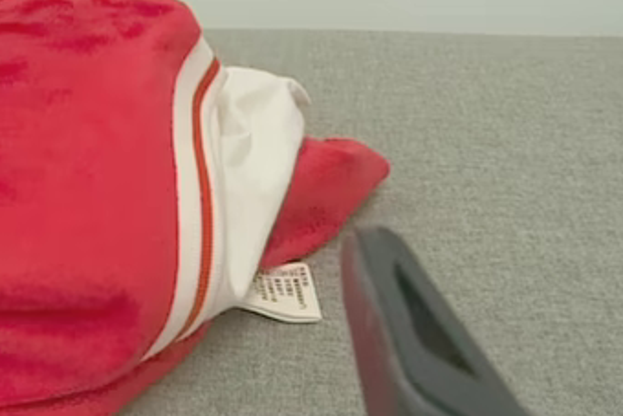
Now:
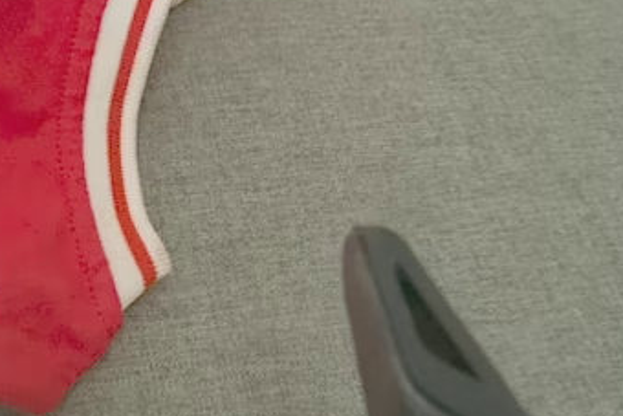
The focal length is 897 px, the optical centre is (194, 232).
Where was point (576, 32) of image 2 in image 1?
out of view
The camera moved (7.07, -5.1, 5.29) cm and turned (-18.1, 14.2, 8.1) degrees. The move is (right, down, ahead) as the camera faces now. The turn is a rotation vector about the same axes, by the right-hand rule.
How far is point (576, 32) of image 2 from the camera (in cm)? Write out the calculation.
Same point in image 1: out of view, so can't triangulate
Estimated depth ≈ 26.6 cm
